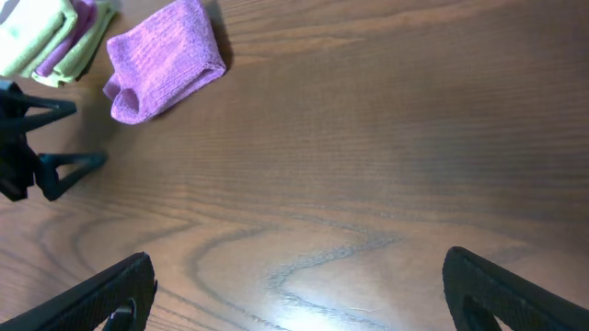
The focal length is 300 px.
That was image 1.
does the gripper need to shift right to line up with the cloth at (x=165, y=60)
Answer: No
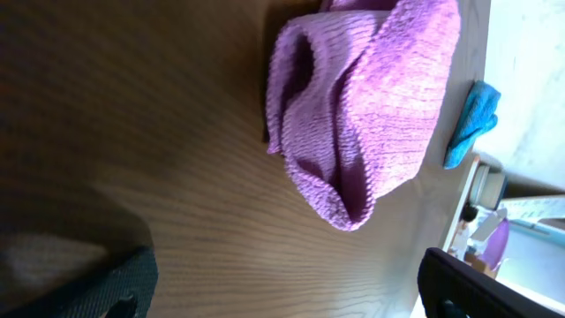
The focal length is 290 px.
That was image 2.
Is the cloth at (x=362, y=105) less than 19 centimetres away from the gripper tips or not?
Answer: Yes
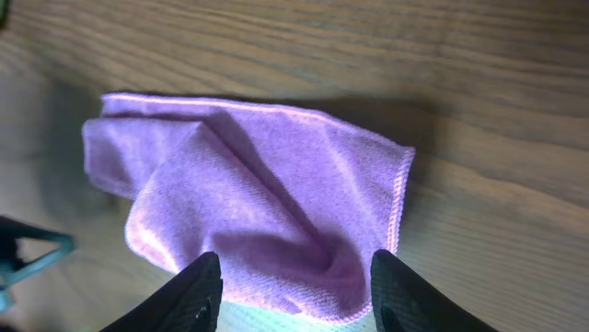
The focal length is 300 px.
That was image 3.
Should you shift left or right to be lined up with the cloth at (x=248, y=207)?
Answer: left
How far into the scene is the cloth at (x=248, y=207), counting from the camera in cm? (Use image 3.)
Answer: 22.2
